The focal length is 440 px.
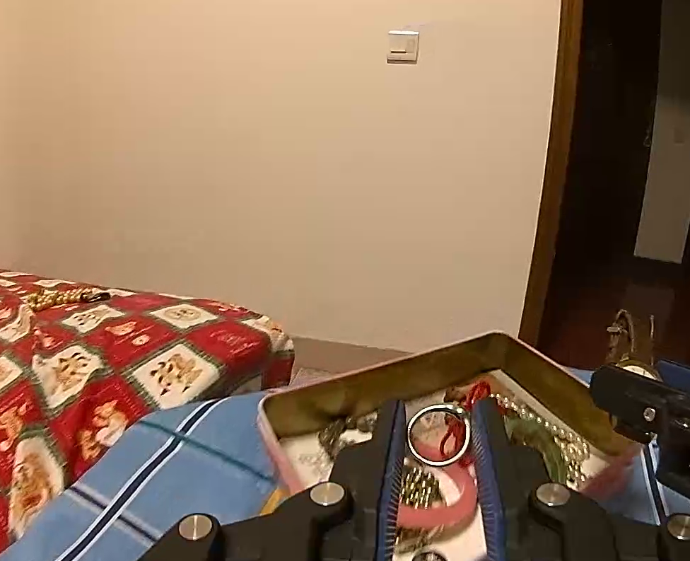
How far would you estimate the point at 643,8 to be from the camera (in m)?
1.977

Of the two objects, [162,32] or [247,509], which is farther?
[162,32]

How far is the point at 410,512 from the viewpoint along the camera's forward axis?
0.199m

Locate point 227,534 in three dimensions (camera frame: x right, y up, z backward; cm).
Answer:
(-2.6, -5.0, -7.5)

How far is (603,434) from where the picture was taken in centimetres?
24.1

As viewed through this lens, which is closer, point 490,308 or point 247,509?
point 247,509

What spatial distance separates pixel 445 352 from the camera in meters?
0.308

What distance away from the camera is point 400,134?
1192 mm

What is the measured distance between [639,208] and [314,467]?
3.036m

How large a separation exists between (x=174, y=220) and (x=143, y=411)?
1242 millimetres

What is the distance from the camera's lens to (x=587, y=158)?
7.930 feet

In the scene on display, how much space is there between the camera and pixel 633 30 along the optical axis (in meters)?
2.060

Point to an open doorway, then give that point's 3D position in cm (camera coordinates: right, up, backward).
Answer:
(657, 165), at (206.7, 82.3, -232.0)

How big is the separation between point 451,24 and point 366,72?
0.280 m

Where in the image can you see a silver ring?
(438, 434)

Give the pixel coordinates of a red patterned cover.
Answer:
(6, 376)

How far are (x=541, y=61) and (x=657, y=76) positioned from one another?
200.7cm

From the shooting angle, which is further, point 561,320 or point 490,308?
point 561,320

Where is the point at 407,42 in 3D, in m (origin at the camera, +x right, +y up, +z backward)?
(0.148, 0.680, -1.100)

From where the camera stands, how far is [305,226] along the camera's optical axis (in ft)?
4.428
